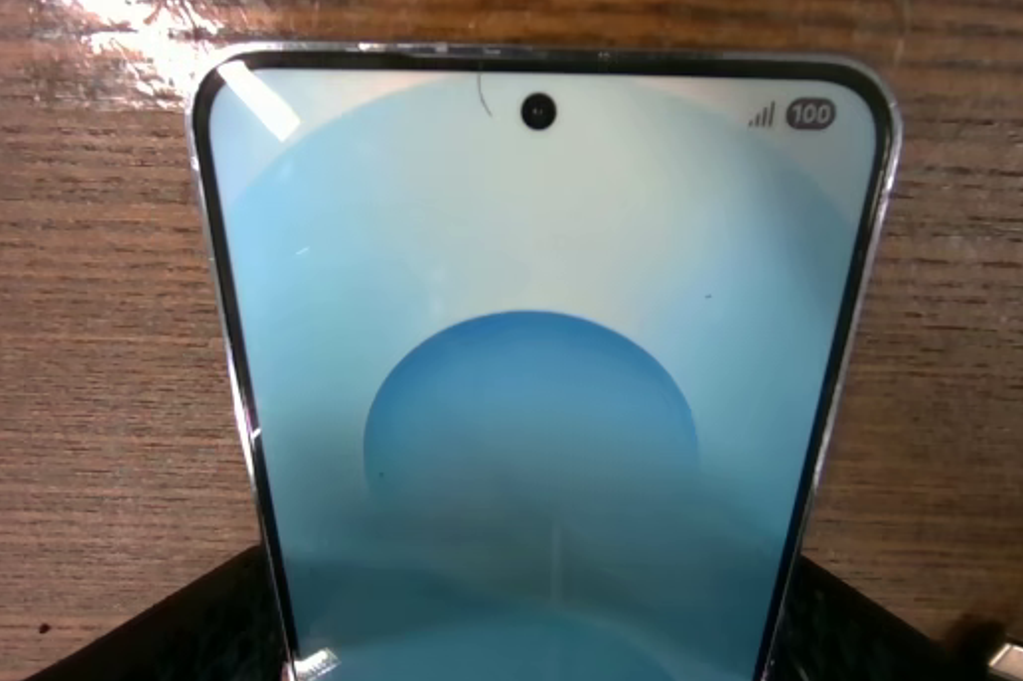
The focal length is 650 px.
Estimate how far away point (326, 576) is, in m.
0.084
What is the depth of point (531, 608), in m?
0.087
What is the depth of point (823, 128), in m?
0.064
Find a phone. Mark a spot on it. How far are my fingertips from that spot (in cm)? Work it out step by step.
Where the fingertips would meet: pixel (526, 583), depth ≈ 9.5 cm
Phone: pixel (543, 237), depth ≈ 6.7 cm
Forward = object depth - fingertip depth = 6.7 - 9.5 = -2.8 cm
Right of the fingertips ≈ 0.2 cm
Down from the fingertips ≈ -4.6 cm
Distance = √(forward² + right² + down²) = √((-2.8)² + 0.2² + (-4.6)²) = 5.4 cm
